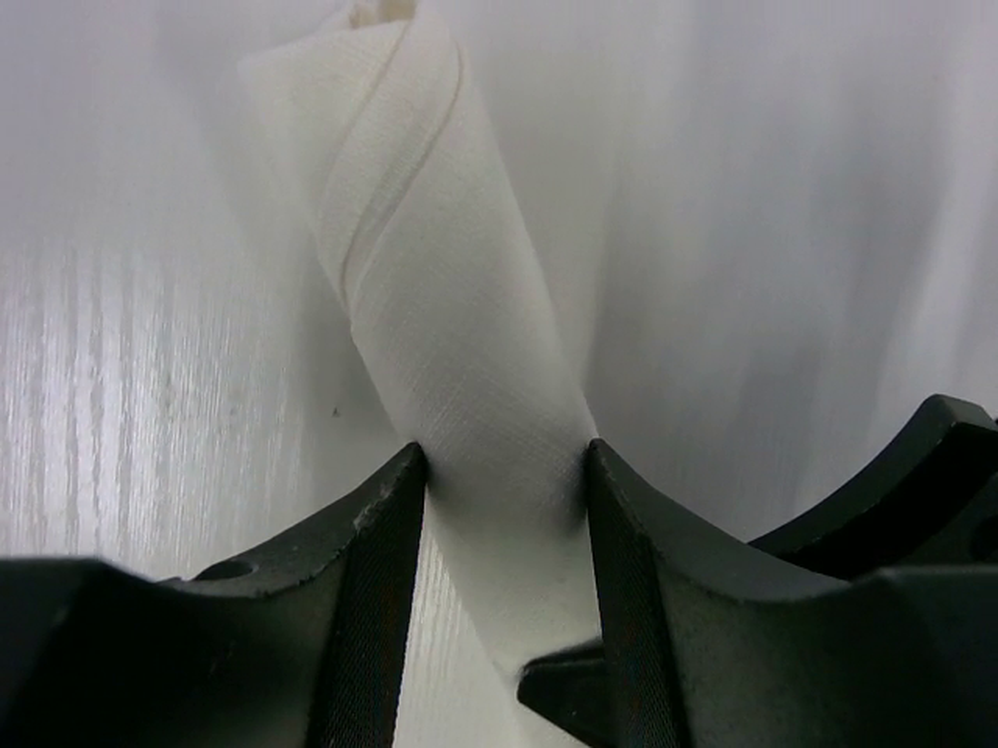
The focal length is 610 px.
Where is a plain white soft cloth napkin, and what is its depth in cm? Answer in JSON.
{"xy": [371, 112], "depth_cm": 13.5}
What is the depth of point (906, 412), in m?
0.216
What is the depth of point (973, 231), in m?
0.213
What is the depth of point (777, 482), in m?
0.200
